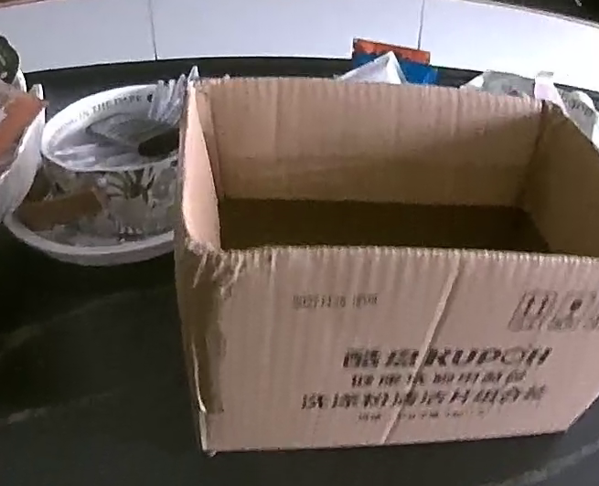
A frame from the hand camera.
Q1. I need to know: is point [492, 274] nearer the camera than point [443, 463] is? (yes/no)
A1. yes

Q2. Distance of point [492, 274] relative to point [47, 52]?
A2. 53.5 in

Q3. Between point [47, 52] and point [256, 426], which is at greater depth?
A3. point [47, 52]

Q4. what is distance of point [450, 120] to the camera
A4. 12.9 in

Q5. does point [280, 36] sit further than 100 in away from the lens
(yes/no)
A5. no

Q6. How far off is point [526, 119] from whoever took this picture?
A6. 13.1 in

